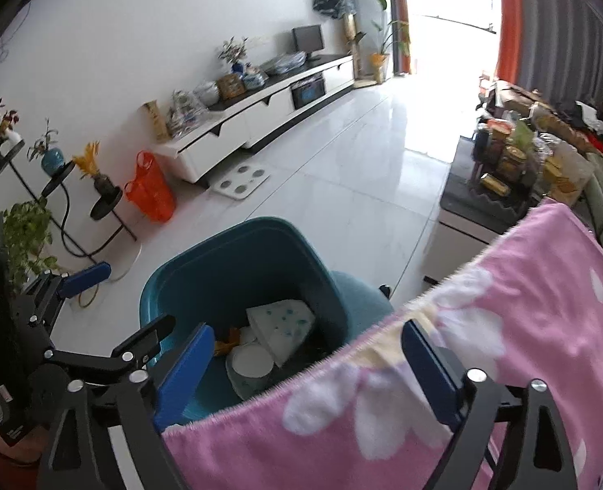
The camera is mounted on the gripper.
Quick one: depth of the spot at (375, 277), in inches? 37.0in
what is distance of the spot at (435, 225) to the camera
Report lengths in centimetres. 63.4cm
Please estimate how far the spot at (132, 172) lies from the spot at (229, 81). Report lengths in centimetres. 85.9cm
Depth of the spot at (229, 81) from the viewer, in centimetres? 137.8cm
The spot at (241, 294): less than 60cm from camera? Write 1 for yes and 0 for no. 1
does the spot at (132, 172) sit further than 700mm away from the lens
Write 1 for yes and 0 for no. 1
